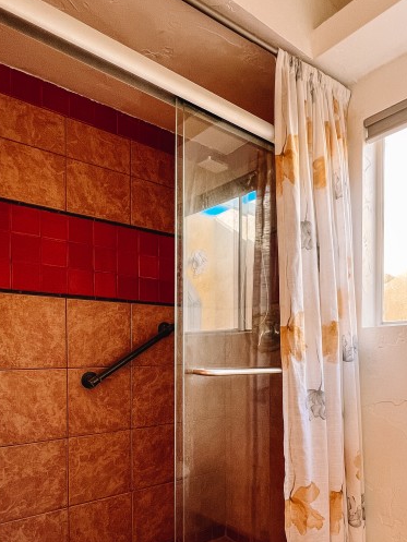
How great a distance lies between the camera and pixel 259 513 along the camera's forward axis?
139cm

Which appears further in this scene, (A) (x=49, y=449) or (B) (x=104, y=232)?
(B) (x=104, y=232)

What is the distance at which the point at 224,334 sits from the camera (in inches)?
55.0

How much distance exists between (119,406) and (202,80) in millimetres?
1409

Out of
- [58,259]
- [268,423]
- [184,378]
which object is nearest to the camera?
[184,378]

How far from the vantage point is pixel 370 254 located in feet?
5.32

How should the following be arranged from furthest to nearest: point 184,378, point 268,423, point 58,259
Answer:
point 58,259, point 268,423, point 184,378

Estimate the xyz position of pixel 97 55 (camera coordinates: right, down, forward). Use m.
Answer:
(-0.27, -0.53, 1.23)

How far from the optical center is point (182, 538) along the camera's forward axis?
45.8 inches

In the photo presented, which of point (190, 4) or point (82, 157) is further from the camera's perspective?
point (82, 157)

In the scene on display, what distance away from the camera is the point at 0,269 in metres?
1.67

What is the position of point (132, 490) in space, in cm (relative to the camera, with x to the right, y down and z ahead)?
(-35, 109, 181)

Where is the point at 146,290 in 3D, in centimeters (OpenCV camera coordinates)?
(-28, 12, 207)

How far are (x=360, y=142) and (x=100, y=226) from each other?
3.77ft

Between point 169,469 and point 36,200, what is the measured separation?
1.41 meters

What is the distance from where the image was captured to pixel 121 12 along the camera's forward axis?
143 centimetres

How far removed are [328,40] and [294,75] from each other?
16 cm

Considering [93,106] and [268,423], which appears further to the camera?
[93,106]

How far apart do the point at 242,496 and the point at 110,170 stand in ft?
5.14

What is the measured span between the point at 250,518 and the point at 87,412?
865mm

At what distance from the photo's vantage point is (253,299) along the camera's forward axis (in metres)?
1.51

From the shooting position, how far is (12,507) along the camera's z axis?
1495 millimetres

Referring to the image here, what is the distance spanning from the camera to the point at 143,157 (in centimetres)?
219
